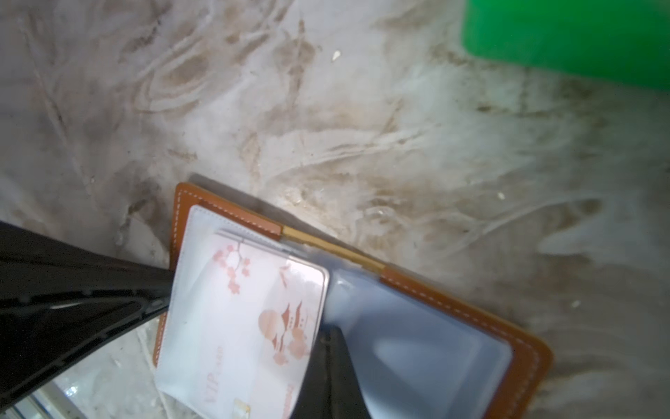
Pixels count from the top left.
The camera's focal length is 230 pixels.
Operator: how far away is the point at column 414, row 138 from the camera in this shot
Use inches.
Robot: 3.4 inches.
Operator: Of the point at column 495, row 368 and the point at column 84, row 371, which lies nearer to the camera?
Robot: The point at column 495, row 368.
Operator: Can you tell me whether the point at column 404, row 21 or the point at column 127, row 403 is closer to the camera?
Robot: The point at column 404, row 21.
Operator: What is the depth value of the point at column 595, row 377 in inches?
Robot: 3.0 inches.
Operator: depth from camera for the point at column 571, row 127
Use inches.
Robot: 2.8 inches.
